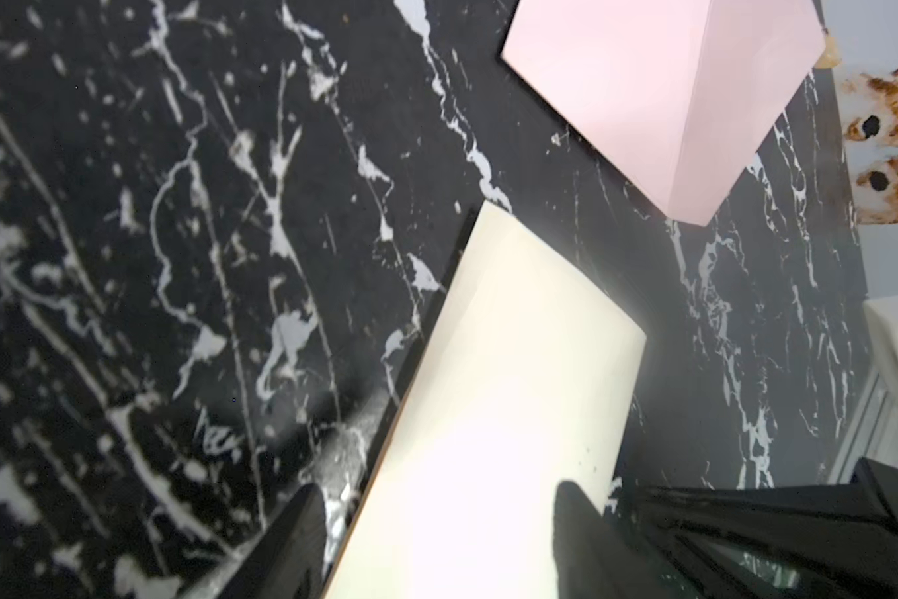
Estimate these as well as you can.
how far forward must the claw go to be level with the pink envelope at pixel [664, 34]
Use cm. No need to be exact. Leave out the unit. 17
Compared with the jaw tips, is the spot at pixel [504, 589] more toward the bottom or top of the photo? bottom
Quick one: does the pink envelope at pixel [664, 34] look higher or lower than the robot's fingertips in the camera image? higher
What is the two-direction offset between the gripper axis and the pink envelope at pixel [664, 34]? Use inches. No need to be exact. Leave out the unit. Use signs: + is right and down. [4, -3]
